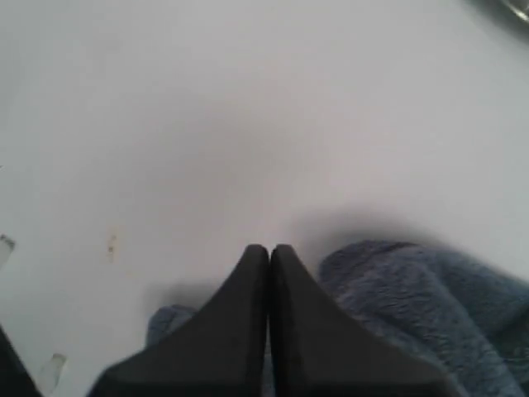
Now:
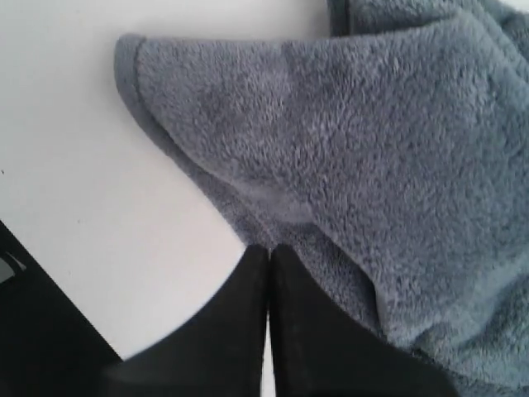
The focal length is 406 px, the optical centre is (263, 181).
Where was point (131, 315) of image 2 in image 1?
out of view
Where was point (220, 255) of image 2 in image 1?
out of view
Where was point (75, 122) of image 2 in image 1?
hidden
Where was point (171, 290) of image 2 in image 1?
out of view
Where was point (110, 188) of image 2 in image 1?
out of view
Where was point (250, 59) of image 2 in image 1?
hidden
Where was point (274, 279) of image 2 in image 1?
on the gripper
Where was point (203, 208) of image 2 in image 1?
out of view
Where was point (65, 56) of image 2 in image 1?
[119, 312]
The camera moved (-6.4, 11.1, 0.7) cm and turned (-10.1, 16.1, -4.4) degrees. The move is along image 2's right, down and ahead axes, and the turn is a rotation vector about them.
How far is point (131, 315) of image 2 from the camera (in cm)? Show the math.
In image 1: out of view, so can't triangulate
Depth by eye ≈ 27.3 cm
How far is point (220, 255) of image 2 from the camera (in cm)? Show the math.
In image 1: out of view, so can't triangulate
Depth by eye ≈ 26.0 cm
